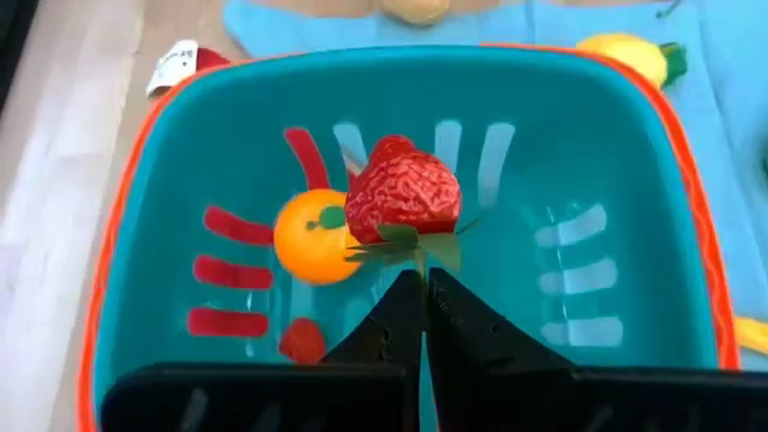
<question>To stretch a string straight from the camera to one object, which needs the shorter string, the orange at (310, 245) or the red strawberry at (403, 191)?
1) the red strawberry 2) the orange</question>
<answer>1</answer>
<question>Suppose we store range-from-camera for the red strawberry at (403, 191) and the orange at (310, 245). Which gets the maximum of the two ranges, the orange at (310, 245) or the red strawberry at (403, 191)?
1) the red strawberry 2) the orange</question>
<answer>2</answer>
